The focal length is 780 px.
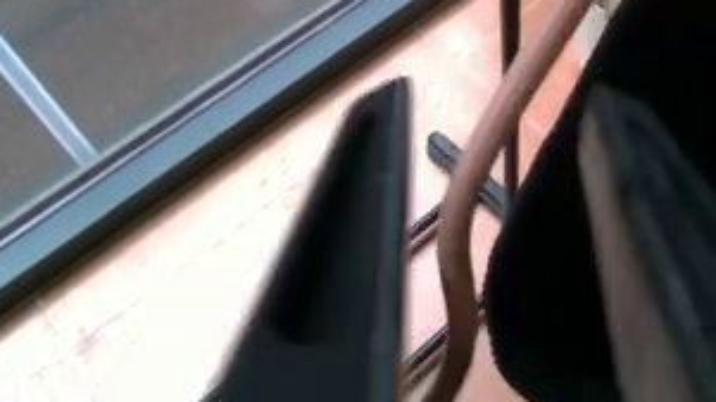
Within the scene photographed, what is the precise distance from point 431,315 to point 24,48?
0.71 m

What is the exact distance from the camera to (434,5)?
61.95 inches

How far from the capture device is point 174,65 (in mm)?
1352

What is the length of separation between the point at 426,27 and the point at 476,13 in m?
0.11

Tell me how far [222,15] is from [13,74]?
1.143 feet

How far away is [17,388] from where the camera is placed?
1.28 m

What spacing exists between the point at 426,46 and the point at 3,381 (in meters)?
0.93

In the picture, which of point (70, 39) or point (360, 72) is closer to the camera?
point (70, 39)

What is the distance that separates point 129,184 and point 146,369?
31.7 cm

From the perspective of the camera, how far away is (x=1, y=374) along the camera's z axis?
129.4 centimetres

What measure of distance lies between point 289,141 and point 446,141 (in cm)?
28.9

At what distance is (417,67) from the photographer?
4.945 ft

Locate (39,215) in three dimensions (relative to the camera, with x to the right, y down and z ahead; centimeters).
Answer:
(-52.3, 2.0, 135.6)

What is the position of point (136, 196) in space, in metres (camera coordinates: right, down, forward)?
(-0.370, -0.011, 1.371)

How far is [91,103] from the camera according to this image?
1292mm

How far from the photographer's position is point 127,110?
1.35 metres

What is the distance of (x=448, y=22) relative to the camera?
1.56 meters

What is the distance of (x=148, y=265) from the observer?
53.25 inches

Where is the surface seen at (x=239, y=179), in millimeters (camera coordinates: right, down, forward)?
(-207, -41, 1414)
